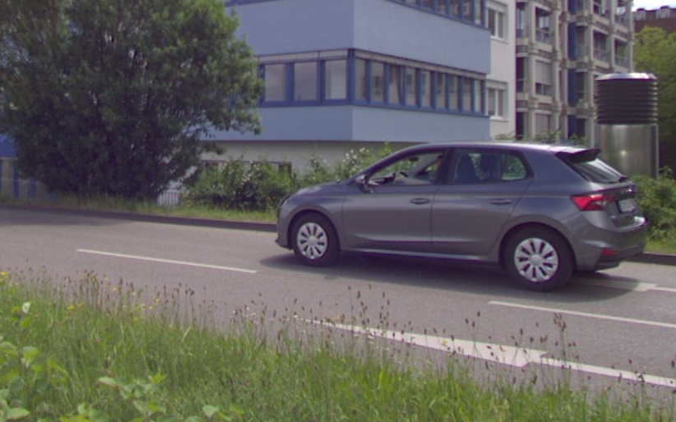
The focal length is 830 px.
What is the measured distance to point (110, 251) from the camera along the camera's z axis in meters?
11.1

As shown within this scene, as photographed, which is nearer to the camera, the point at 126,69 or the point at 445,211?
the point at 445,211

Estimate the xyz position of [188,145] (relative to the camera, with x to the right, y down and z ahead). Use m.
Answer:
(-3.23, -1.36, 17.61)

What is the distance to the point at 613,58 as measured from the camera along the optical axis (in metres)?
72.5

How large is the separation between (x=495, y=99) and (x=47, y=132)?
27233 mm

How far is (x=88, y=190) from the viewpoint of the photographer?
17.0 m

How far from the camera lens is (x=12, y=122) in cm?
1678

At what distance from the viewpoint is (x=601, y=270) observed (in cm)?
832

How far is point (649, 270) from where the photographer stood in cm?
797

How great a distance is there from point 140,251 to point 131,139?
5.80 m

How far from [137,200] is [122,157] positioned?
1.00 meters

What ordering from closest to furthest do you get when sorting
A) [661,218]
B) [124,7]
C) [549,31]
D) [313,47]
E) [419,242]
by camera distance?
[661,218]
[419,242]
[124,7]
[313,47]
[549,31]

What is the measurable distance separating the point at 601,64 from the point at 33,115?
60.9 metres

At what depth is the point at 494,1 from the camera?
3923 centimetres

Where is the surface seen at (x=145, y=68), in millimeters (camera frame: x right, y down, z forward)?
(-4415, -3180, 18462)

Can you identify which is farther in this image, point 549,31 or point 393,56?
point 549,31

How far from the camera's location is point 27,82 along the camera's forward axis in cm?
1652

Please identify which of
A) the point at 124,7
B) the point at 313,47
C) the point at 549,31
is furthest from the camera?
the point at 549,31

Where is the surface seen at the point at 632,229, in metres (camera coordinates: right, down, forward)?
(2.66, 0.14, 8.26)

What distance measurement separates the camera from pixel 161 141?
16712 mm

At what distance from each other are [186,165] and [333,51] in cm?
1150

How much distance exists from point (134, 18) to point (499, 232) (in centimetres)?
978
